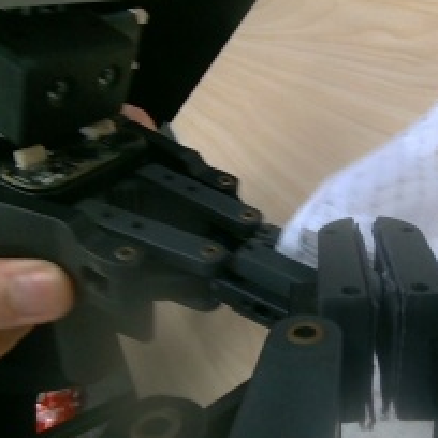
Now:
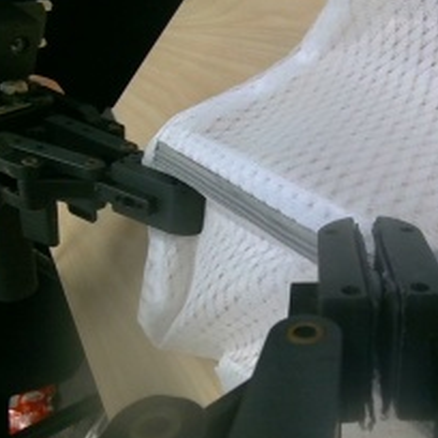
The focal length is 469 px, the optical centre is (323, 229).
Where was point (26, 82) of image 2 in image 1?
[113, 120]
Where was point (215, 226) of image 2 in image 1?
hidden
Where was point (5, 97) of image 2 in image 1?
[87, 144]
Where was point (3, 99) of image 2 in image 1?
[85, 148]
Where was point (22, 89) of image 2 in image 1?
[108, 130]
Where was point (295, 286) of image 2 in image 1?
on the gripper
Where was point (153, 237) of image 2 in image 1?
hidden
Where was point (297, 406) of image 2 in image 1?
on the gripper
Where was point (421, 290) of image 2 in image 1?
on the gripper
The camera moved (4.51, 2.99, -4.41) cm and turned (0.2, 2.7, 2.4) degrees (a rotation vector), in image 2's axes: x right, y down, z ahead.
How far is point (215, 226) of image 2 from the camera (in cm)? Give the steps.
In image 1: hidden, so can't triangulate
Estimated depth ~ 17.7 cm
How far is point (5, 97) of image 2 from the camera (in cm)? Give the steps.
In image 1: (87, 144)
Lens distortion: small
Without the rotation = (87, 144) rotated by (-0.2, -2.7, -2.4) degrees = (55, 154)
Parallax in y = 154 - 97 = 57 px
Pixels from centre = 154 - 229 = -75 px
Depth = (focal length * move down - pixels from centre * move ahead) / parallax = (469 * 2.99 - (-75) * (-4.41)) / 57 = (1402.31 - 330.75) / 57 = 1071.56 / 57 = 18.8 cm
